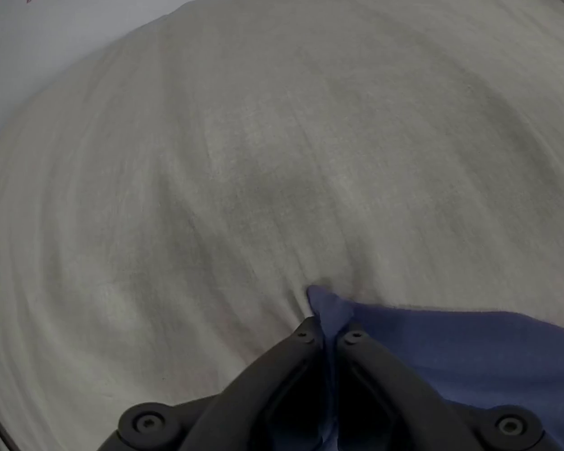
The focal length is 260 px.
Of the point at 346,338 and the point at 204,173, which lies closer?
the point at 346,338

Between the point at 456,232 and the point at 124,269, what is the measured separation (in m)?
0.163

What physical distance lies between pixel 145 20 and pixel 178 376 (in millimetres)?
708

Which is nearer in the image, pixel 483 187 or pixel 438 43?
pixel 483 187

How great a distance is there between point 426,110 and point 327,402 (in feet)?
0.528

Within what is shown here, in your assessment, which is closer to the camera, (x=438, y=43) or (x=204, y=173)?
(x=204, y=173)

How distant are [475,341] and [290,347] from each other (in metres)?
0.072

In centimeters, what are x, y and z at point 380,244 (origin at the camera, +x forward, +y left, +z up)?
(10.0, -4.0, -0.8)

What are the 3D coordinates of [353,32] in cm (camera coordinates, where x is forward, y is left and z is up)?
(18.1, -5.6, 17.5)

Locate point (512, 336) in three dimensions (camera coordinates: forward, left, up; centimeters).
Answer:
(6.9, -9.1, -4.9)

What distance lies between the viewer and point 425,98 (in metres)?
0.129

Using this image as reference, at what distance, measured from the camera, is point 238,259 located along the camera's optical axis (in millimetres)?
110

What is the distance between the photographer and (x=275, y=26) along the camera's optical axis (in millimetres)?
210

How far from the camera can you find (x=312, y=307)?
9.6 centimetres

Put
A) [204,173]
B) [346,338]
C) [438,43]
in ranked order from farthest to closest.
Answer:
[438,43] > [204,173] > [346,338]

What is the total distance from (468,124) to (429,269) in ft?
0.317

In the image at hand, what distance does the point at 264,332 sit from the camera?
95 mm

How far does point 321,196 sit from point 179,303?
8.0 cm

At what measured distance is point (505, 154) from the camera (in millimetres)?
102

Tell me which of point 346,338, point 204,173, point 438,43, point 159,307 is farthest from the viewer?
point 438,43

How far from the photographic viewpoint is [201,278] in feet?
0.360

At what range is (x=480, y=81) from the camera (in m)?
0.129

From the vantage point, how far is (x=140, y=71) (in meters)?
0.229
